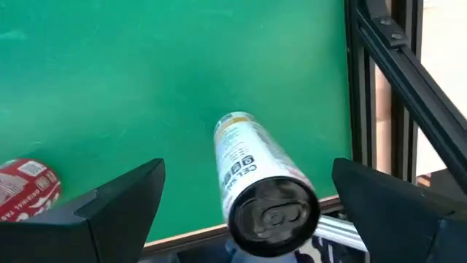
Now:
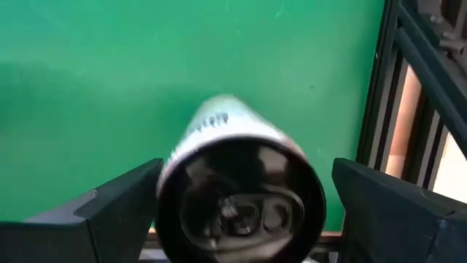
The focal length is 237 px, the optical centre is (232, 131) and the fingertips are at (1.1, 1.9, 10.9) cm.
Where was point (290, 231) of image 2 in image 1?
[303, 219]
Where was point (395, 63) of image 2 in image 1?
[364, 55]
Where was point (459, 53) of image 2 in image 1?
[407, 48]
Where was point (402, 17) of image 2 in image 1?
[360, 21]
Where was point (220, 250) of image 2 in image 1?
[264, 239]
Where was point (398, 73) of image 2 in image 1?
[368, 63]
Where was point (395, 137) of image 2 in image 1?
[378, 106]
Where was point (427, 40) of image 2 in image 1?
[381, 41]
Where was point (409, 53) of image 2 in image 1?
[371, 50]
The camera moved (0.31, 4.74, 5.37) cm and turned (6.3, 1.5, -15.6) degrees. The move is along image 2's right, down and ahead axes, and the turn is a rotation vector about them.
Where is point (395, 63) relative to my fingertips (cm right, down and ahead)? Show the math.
Match in image 1: (364, 55)
Lens distortion: small
Corrected for the turn = (364, 55) rotated by (-6.3, -1.5, 15.6) degrees = (365, 119)
Disparity in y = 119 - 63 = 56 px
Pixels from centre = 119 - 131 = -12 px
Depth = (focal length * move down - pixels from centre * move ahead) / disparity = (237 * 4.74 - (-12) * 5.37) / 56 = (1123.38 - (-64.44)) / 56 = 1187.82 / 56 = 21.2 cm
Right of the camera ≈ 14.9 cm
Down from the camera ≈ -6.1 cm
From the fingertips = (right, down, depth) - fingertips = (14.9, -6.1, 21.2) - (1.1, 1.9, 10.9) = (13.8, -8.0, 10.3) cm
Between the fingers? no
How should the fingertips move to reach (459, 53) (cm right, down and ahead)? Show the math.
Match in image 1: (407, 48)
Lens distortion: small
Corrected for the turn = (407, 48) rotated by (-6.3, -1.5, 15.6) degrees = (406, 124)
Disparity in y = 124 - 53 = 71 px
Pixels from centre = 124 - 131 = -7 px
Depth = (focal length * move down - pixels from centre * move ahead) / disparity = (237 * 4.74 - (-7) * 5.37) / 71 = (1123.38 - (-37.59)) / 71 = 1160.97 / 71 = 16.4 cm
Right of the camera ≈ 15.9 cm
Down from the camera ≈ -5.4 cm
From the fingertips = (right, down, depth) - fingertips = (15.9, -5.4, 16.4) - (1.1, 1.9, 10.9) = (14.8, -7.3, 5.5) cm
Between the fingers? no
